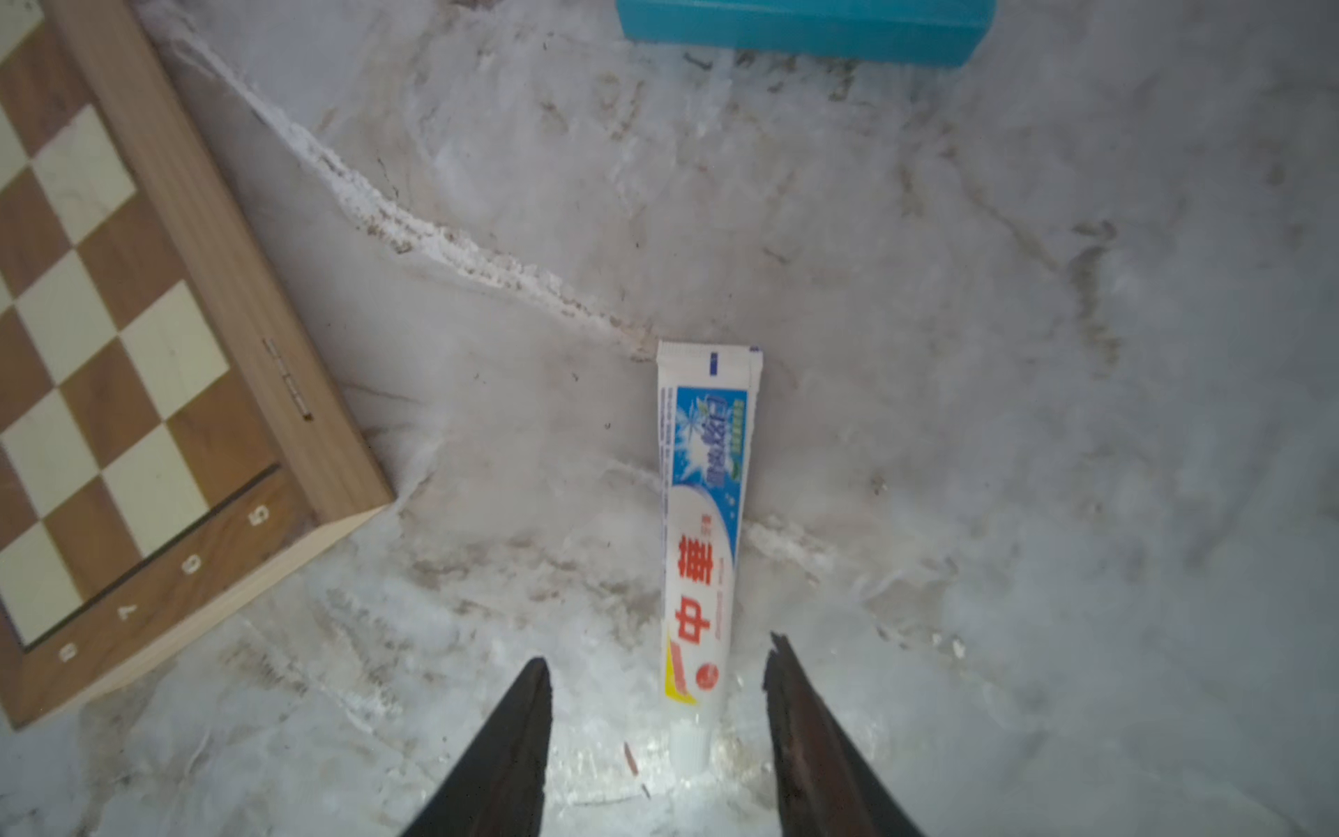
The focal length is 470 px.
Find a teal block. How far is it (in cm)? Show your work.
Location: (803, 30)
Endpoints: (624, 33), (986, 33)
Size in pixels = 986 − 624 = 362 px
Real size ≈ 8.9 cm
Distance from the camera = focal length × real size ÷ size in pixels = 470 × 8.9 ÷ 362 = 11.6 cm
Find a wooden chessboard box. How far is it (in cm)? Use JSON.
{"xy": [132, 360], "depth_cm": 12.4}
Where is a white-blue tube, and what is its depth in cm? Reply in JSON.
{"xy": [704, 507], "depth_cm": 12.2}
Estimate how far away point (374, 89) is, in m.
0.143
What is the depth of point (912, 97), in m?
0.122
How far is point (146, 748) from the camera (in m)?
0.168
